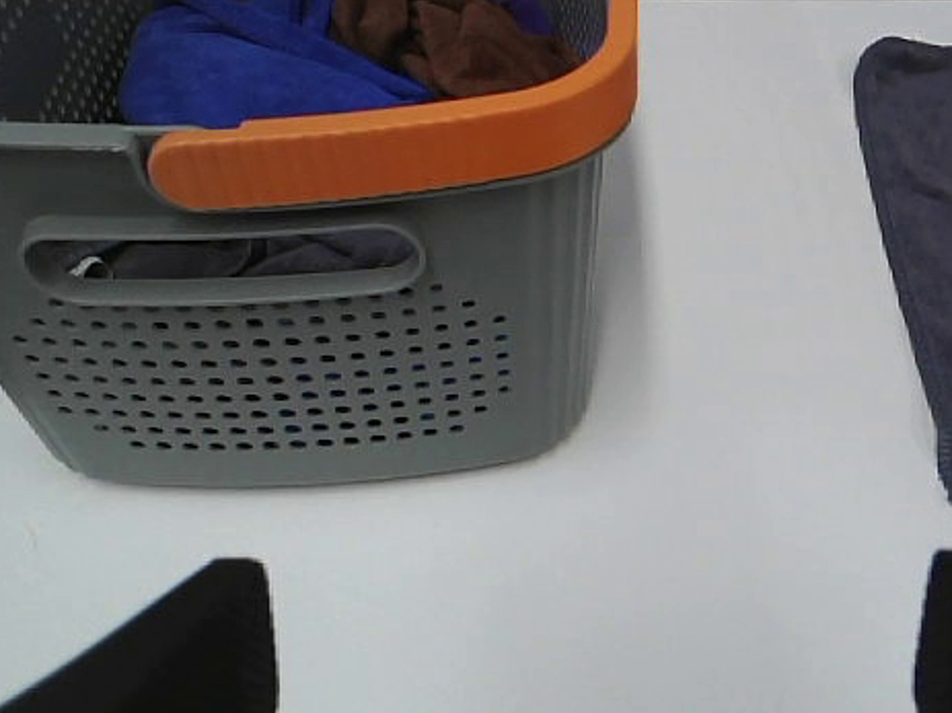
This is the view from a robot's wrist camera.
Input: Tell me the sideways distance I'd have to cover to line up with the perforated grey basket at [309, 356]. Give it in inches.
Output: 3.8 in left
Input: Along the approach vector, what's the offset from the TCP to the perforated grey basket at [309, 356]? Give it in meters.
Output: 0.235 m
